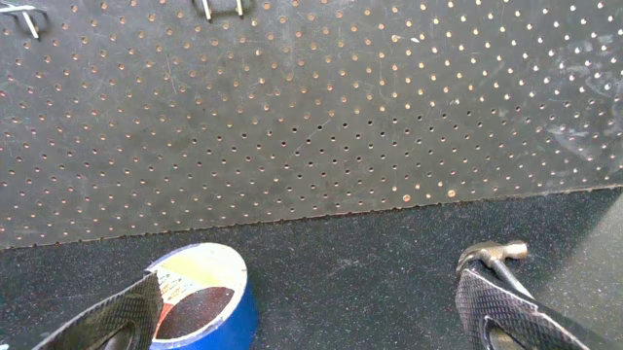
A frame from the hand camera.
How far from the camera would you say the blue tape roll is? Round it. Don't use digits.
twenty-one centimetres
